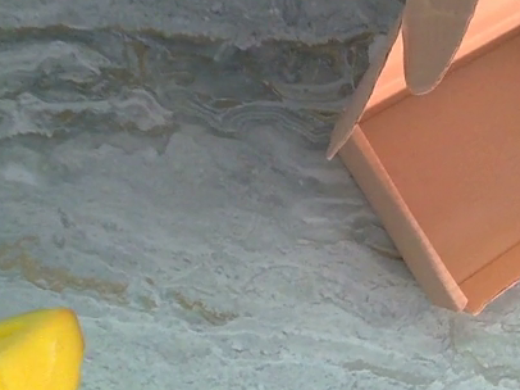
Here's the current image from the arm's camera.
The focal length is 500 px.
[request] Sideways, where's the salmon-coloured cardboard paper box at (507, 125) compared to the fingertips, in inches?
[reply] Right 4.4 inches.
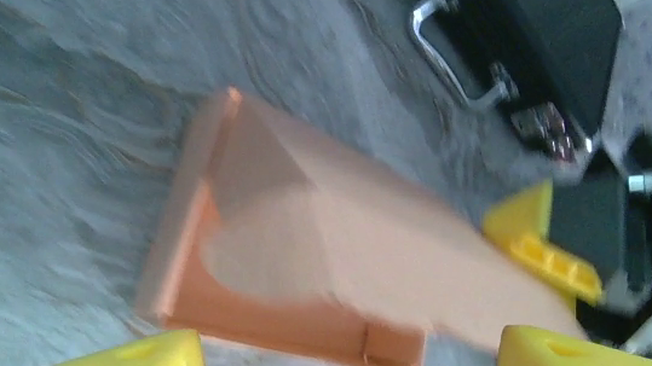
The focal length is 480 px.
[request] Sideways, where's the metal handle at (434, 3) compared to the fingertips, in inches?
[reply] Right 2.6 inches.
